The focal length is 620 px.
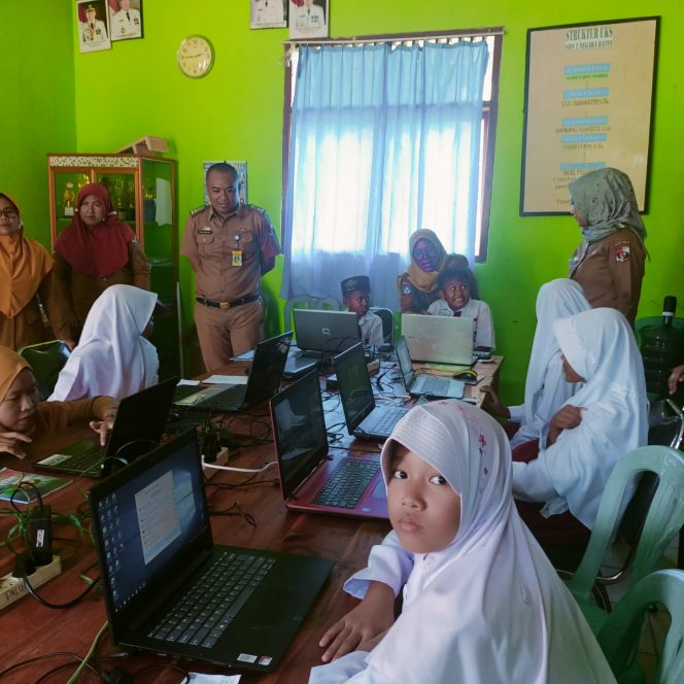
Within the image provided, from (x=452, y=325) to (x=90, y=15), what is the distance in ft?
12.9

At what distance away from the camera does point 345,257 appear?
14.6ft

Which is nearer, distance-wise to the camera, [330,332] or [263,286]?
[330,332]

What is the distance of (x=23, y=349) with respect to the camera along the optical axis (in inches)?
103

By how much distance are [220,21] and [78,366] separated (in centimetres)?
325

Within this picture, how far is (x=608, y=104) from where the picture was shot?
3.88 m

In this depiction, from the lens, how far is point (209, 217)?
4230mm

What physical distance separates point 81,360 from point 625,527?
2.01 m

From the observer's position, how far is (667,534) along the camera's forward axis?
142cm

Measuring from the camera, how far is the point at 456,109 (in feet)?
13.4

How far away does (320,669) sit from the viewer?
930mm

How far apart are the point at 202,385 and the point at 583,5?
10.8 feet

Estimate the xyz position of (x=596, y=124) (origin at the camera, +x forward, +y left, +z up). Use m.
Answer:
(3.92, -1.60, 1.37)

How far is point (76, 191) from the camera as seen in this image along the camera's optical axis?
4.70 meters

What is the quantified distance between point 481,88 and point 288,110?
1381 mm

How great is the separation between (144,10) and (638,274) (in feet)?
13.3

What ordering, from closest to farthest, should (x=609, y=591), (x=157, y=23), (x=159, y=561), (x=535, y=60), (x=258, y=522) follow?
(x=159, y=561)
(x=258, y=522)
(x=609, y=591)
(x=535, y=60)
(x=157, y=23)

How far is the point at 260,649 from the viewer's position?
98 centimetres

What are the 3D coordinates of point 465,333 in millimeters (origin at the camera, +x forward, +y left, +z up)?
(3150, -623, 44)

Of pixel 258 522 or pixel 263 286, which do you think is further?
pixel 263 286

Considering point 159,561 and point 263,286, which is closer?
point 159,561

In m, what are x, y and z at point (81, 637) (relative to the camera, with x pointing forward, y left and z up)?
(1.01, 0.42, -0.48)

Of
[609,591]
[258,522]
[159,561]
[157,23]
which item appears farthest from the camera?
[157,23]
